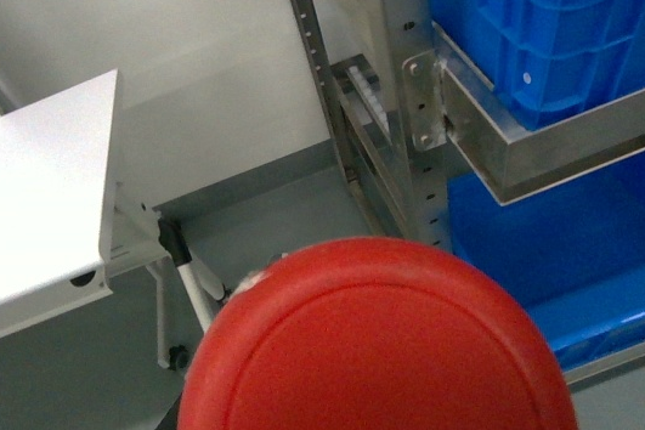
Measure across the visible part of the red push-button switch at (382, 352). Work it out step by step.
Actual size: about 5.3 cm
Endpoints: (197, 352), (552, 352)
Apparent size = 552 - 197 = 355 px
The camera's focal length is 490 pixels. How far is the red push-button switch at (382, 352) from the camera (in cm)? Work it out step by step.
Distance from the camera = focal length * actual size / apparent size = 490 * 5.3 / 355 = 7.3 cm
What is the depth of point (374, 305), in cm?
7.2
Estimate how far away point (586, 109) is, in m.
0.43
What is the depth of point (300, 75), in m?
1.33
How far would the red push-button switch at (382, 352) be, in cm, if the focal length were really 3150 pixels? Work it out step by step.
Distance from the camera = focal length * actual size / apparent size = 3150 * 5.3 / 355 = 47.0 cm
